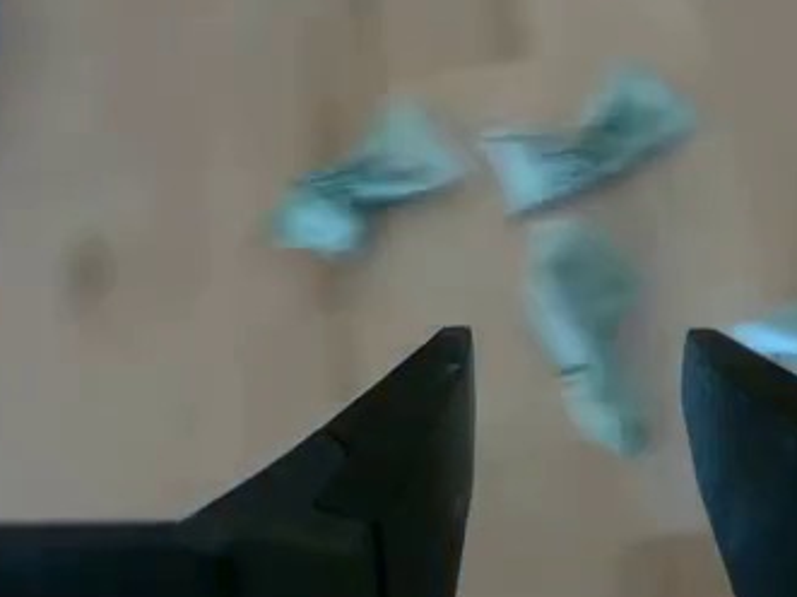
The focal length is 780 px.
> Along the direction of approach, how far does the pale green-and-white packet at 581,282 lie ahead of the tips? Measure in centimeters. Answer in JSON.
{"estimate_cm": 7.8}
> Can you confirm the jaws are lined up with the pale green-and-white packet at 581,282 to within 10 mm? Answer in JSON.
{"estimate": false}
